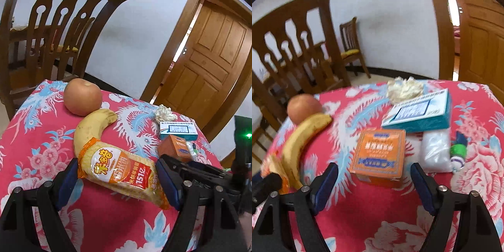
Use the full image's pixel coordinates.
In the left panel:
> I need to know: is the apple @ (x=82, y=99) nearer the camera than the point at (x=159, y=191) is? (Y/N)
N
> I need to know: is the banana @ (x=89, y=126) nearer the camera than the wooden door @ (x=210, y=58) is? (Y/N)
Y
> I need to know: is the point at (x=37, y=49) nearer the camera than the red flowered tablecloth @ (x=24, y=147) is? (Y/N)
N
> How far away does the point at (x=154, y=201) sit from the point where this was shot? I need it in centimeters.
9.5 centimeters
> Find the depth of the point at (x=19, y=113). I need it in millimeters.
156 millimeters
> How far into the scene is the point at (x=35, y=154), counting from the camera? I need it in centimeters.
12.7 centimeters
